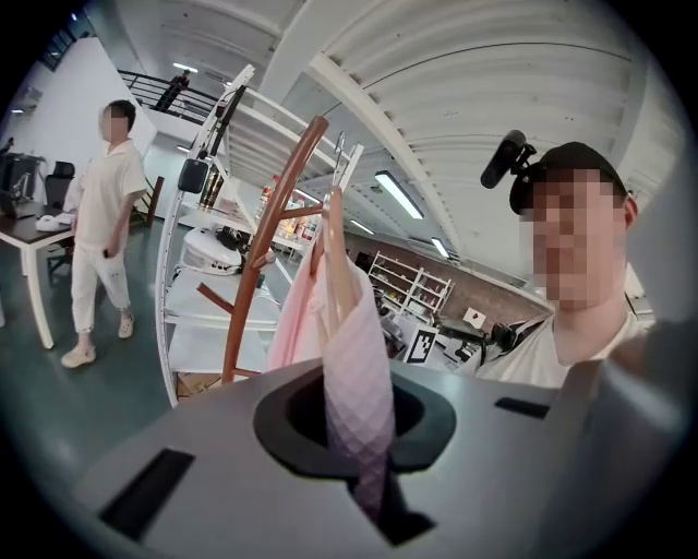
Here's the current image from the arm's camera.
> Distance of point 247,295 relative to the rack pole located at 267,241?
About 0.1m
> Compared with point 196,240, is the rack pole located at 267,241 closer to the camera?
Yep
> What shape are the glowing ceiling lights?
Long, thin rectangles
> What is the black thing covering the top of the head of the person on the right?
It is a black cap with a dark device attached at the front.
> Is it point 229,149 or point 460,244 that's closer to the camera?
Point 229,149
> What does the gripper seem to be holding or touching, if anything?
A pale pink and lilac piece of fabric on a hanger
